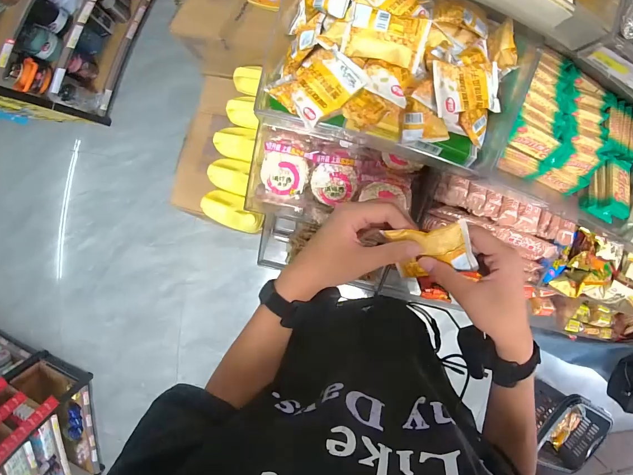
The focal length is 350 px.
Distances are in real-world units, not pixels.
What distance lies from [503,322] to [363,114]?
0.281 m

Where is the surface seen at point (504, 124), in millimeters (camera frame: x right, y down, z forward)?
(230, -148, 370)

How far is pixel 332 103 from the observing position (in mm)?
362

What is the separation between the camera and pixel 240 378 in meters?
0.349

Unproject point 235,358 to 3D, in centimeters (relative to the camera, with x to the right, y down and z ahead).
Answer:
(-9.3, 13.1, 35.8)

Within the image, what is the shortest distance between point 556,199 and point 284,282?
49.3 centimetres

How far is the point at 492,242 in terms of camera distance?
30.5 cm

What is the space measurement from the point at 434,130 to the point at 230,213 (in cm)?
50.0

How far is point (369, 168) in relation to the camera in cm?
58.6

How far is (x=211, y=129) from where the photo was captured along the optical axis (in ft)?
3.067

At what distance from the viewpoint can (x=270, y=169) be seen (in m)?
0.566

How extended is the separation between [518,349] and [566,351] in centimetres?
107.1

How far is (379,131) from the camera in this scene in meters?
0.437

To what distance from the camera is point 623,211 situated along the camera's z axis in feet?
1.288

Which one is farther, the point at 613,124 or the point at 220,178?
the point at 220,178

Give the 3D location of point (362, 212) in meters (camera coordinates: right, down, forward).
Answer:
(0.046, -0.026, 0.347)

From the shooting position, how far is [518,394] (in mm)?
302

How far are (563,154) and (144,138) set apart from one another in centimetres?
141.5

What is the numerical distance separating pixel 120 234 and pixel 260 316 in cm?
138.1

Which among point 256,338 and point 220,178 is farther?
point 220,178
